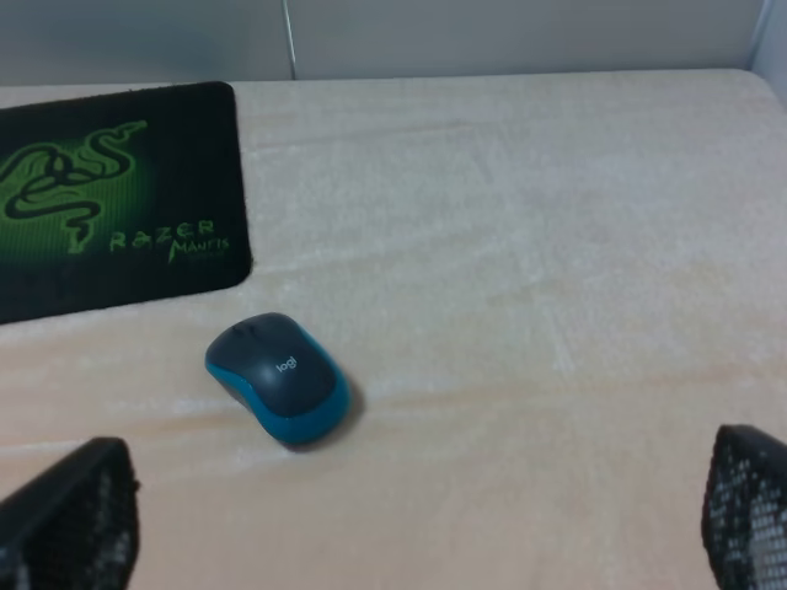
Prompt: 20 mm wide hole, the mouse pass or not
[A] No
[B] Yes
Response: A

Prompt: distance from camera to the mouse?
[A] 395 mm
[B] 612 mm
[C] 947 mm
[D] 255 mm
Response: A

